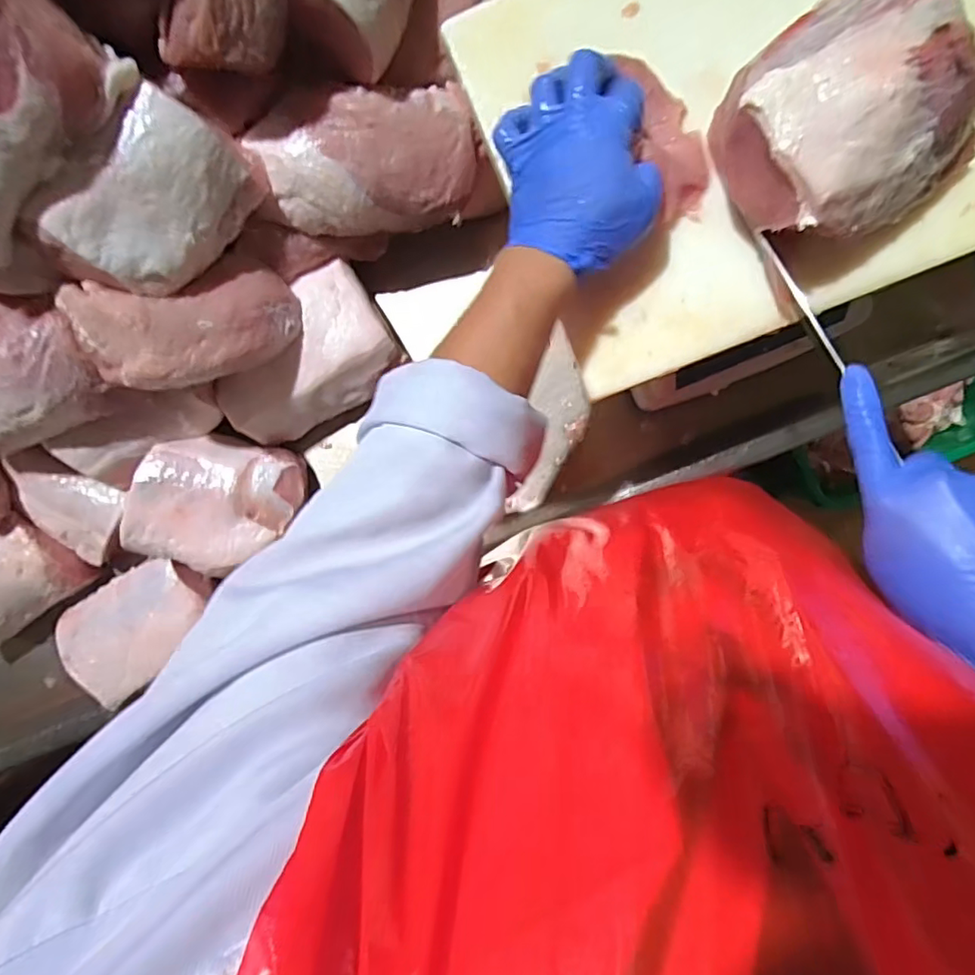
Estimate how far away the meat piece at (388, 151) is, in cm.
51.7
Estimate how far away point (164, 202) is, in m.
0.437
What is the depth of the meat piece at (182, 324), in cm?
51.0
